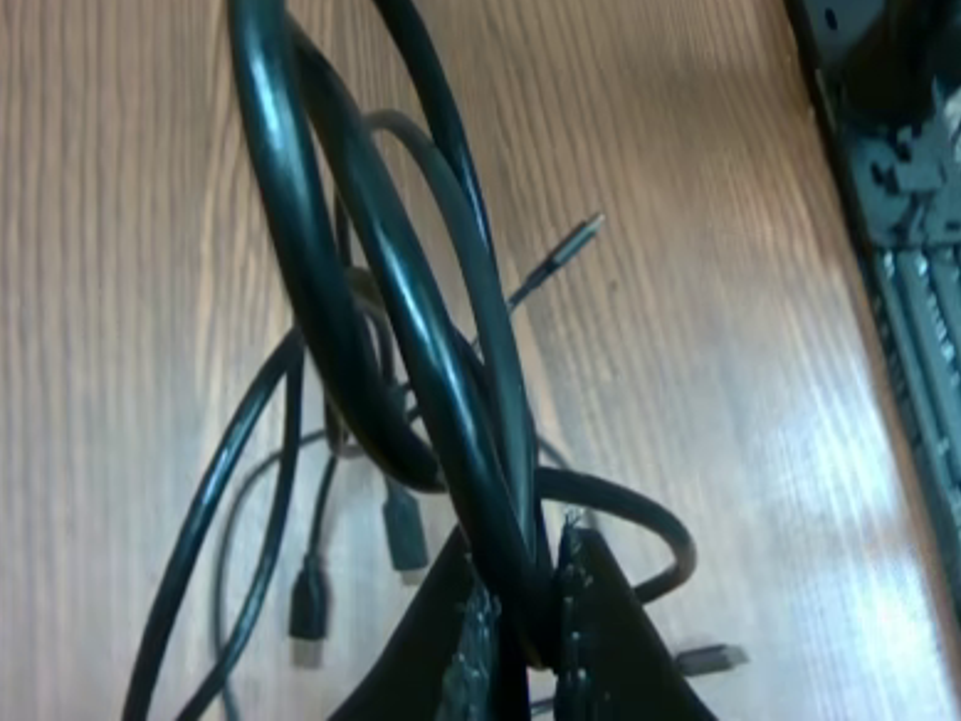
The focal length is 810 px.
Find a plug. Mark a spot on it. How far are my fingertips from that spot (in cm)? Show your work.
Where the fingertips would meet: pixel (535, 562), depth ≈ 9.5 cm
Plug: pixel (307, 598), depth ≈ 36.7 cm
Forward = object depth - fingertip depth = 36.7 - 9.5 = 27.2 cm
Right of the fingertips ≈ -10.7 cm
Down from the fingertips ≈ 11.4 cm
Straight-line distance = √(forward² + right² + down²) = √(27.2² + (-10.7)² + 11.4²) = 31.4 cm
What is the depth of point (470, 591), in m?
0.075
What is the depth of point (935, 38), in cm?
36.9
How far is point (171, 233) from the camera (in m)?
0.425
